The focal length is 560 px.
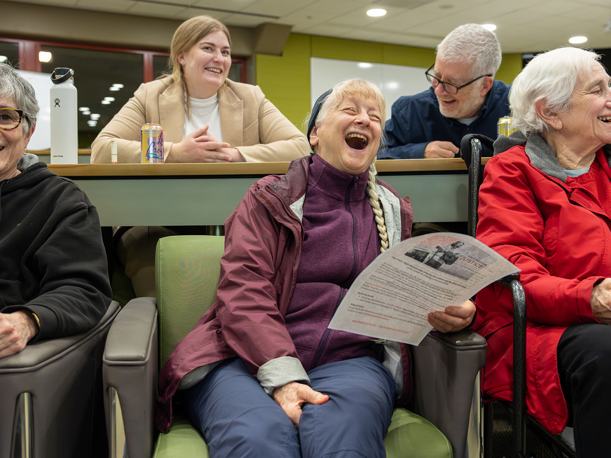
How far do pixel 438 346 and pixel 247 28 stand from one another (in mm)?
7462

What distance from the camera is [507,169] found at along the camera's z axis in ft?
5.27

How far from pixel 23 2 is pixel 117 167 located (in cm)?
610

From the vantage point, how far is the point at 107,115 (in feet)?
26.1

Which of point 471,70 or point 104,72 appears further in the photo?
point 104,72

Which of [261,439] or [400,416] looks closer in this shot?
[261,439]

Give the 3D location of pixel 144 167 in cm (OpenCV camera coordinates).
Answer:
(-54, -20, 187)

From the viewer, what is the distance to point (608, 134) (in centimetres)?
164

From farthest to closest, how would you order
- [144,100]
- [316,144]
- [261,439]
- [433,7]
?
1. [433,7]
2. [144,100]
3. [316,144]
4. [261,439]

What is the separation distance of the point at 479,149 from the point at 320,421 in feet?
3.34

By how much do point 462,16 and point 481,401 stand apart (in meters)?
7.16

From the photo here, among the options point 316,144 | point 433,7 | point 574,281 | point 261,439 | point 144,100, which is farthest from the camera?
point 433,7

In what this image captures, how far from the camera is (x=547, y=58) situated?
171cm

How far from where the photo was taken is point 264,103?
8.58 feet

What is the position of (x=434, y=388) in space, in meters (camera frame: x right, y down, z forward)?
(0.31, 0.38, 1.34)

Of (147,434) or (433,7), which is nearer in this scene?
(147,434)

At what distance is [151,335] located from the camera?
1286 millimetres

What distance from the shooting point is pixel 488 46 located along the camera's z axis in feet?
8.58

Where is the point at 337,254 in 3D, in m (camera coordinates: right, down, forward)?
(0.08, 0.07, 1.51)

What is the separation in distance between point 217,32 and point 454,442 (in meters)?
2.09

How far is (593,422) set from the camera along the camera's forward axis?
121 centimetres

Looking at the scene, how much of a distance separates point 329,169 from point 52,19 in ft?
21.8

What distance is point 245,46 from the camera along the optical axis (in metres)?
7.99
